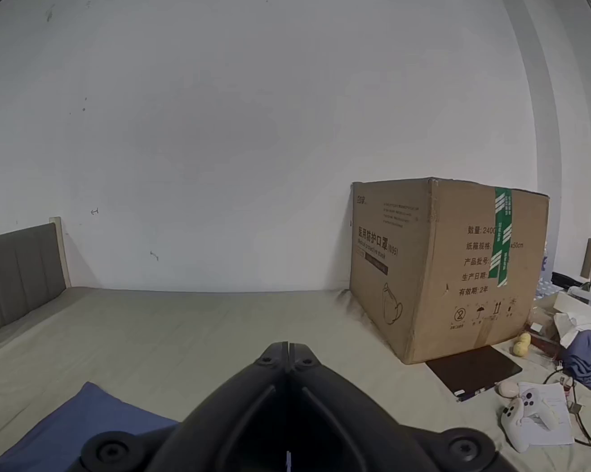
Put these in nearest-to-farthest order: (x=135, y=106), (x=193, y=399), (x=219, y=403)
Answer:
(x=219, y=403) < (x=193, y=399) < (x=135, y=106)

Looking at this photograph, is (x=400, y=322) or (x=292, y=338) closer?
(x=400, y=322)

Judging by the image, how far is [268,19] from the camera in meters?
0.94

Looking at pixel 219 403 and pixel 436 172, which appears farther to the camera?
pixel 436 172

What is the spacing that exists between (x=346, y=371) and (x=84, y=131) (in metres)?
1.53

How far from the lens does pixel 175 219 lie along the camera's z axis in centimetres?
106.8

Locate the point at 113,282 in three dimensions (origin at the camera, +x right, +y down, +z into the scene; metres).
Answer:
(-0.925, 0.238, 1.076)

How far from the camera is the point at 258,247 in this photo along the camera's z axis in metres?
1.13

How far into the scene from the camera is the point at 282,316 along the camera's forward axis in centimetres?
89.9

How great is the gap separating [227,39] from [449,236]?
1.22m

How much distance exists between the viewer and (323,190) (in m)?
1.12

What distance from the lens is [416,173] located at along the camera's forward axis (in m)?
1.14

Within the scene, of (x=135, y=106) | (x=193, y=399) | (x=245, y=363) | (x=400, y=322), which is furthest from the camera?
(x=135, y=106)

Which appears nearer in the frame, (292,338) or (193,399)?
(193,399)

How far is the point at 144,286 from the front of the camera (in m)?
1.10

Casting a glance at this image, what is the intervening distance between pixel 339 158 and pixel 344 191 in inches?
5.93

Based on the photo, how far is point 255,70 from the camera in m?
0.99

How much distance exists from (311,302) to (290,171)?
0.56m

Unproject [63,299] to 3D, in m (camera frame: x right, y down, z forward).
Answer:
(-1.093, 0.300, 0.848)

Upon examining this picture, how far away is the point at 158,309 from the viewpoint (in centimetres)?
88.6

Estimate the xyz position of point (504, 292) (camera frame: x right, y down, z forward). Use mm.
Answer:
(633, 168, 594)

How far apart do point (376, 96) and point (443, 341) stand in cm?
105.3

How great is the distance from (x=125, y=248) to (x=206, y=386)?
0.88m
